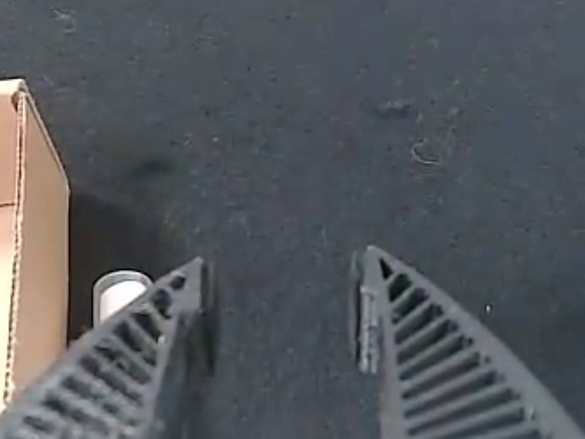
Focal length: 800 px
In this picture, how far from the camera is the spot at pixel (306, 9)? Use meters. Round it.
0.31 meters.
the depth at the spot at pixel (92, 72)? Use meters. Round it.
0.30 meters.
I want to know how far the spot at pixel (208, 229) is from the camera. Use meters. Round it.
0.26 meters.
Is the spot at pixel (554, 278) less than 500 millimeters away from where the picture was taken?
Yes.
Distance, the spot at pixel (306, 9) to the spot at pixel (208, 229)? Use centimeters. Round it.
11 centimeters.
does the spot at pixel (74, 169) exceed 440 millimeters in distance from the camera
No.
